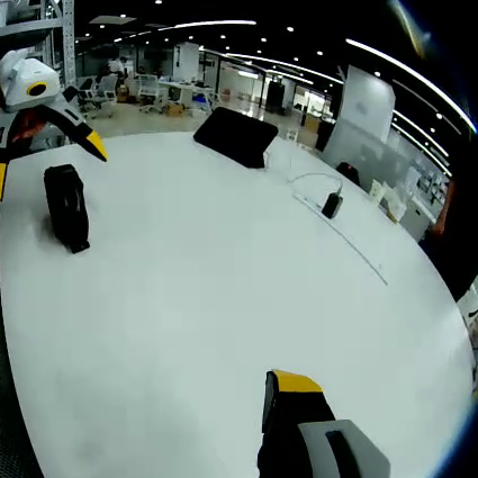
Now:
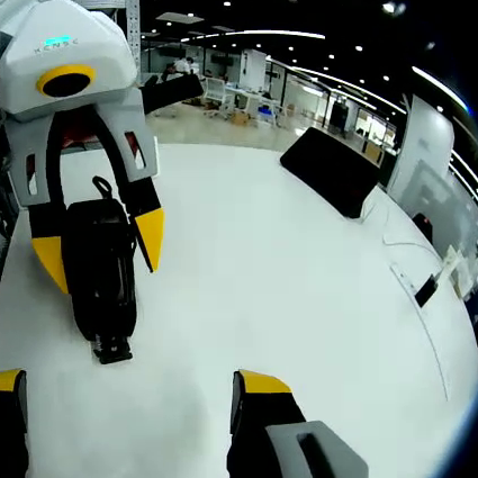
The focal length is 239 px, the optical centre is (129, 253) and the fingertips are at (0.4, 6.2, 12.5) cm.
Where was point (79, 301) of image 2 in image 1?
[54, 211]
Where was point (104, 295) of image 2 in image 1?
[69, 204]
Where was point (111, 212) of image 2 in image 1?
[71, 167]
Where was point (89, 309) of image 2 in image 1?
[64, 220]
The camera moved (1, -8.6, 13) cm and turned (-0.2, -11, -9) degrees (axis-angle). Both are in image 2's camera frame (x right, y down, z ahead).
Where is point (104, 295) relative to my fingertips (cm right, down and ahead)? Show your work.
In image 1: (69, 204)
Lens distortion: small
Corrected for the turn = (69, 204) rotated by (0.2, 11, 9) degrees = (124, 199)
Parallax in y = 199 - 295 = -96 px
Pixels from centre = 199 - 253 = -54 px
Depth = (focal length * move down - pixels from centre * move ahead) / parallax = (239 * (-8.6) - (-54) * 13) / (-96) = (-2055.4 - (-702)) / (-96) = -1353.4 / (-96) = 14.1 cm
Right of the camera = (x - centre x) * depth / focal length = (104 - 129) * 14.1 / 239 = -1.5 cm
Down from the camera = (y - centre y) * depth / focal length = (295 - 253) * 14.1 / 239 = 2.5 cm
Offset = (right, down, depth) - fingertips = (-1.5, 2.5, 14.1) - (0.4, 6.2, 12.5) = (-1.9, -3.7, 1.6) cm
Would the fingertips close on that exact spot? no
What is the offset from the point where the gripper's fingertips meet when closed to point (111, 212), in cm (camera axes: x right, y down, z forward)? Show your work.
In image 1: (71, 167)
Lens distortion: too large to triangulate
Depth ≈ 15.4 cm
Right of the camera = (x - centre x) * depth / focal length = (111 - 129) * 15.4 / 239 = -1.2 cm
Down from the camera = (y - centre y) * depth / focal length = (212 - 253) * 15.4 / 239 = -2.6 cm
Offset = (right, down, depth) - fingertips = (-1.2, -2.6, 15.4) - (0.4, 6.2, 12.5) = (-1.6, -8.8, 2.9) cm
Would the fingertips close on that exact spot? no
